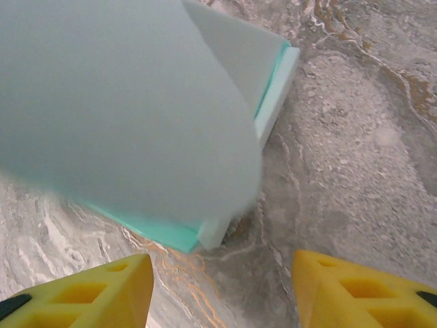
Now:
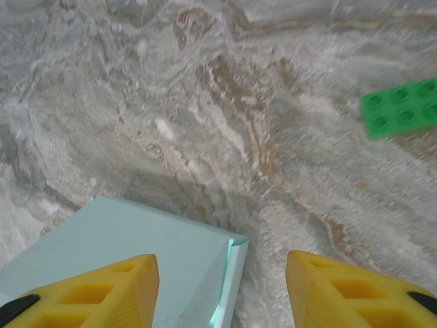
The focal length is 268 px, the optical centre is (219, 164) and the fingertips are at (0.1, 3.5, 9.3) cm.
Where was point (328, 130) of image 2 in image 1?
out of view
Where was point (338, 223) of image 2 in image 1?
[421, 80]
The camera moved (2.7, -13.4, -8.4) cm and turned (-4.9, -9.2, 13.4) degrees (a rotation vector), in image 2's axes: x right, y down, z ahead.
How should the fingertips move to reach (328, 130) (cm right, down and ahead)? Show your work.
Same point in image 1: out of view, so can't triangulate
Depth by eye ≈ 22.3 cm
Right of the camera = (x - centre x) × depth / focal length = (328 - 219) × 22.3 / 268 = 9.1 cm
Down from the camera = (y - centre y) × depth / focal length = (130 - 164) × 22.3 / 268 = -2.8 cm
From the fingertips = (right, down, depth) - fingertips = (9.1, -2.8, 22.3) - (0.1, 3.5, 9.3) = (9.0, -6.3, 13.0) cm
Between the fingers? no
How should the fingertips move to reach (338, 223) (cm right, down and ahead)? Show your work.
Same point in image 1: (421, 80)
Lens distortion: small
With the camera's turn undone = (421, 80) rotated by (4.9, 9.2, -13.4) degrees = (475, -20)
Shift in y = -20 - 223 = -243 px
Pixels from centre = -20 - 164 = -184 px
Depth = (focal length × move down - pixels from centre × move ahead) / shift = (268 × (-13.4) - (-184) × (-8.4)) / (-243) = (-3591.2 - 1545.6) / (-243) = -5136.8 / (-243) = 21.1 cm
Right of the camera = (x - centre x) × depth / focal length = (338 - 219) × 21.1 / 268 = 9.4 cm
Down from the camera = (y - centre y) × depth / focal length = (223 - 164) × 21.1 / 268 = 4.6 cm
From the fingertips = (right, down, depth) - fingertips = (9.4, 4.6, 21.1) - (0.1, 3.5, 9.3) = (9.3, 1.1, 11.8) cm
Between the fingers? no
